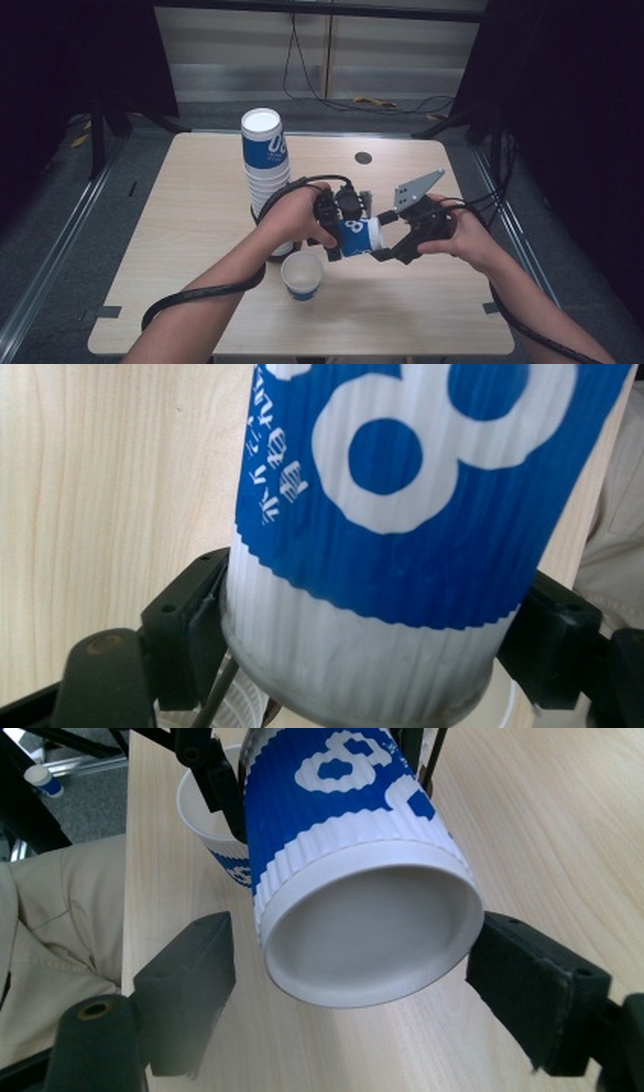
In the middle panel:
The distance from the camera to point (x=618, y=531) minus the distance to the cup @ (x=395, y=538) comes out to 25.1cm.
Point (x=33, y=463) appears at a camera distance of 21.6cm.
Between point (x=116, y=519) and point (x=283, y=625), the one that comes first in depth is point (x=283, y=625).
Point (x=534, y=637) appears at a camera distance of 6.4cm.
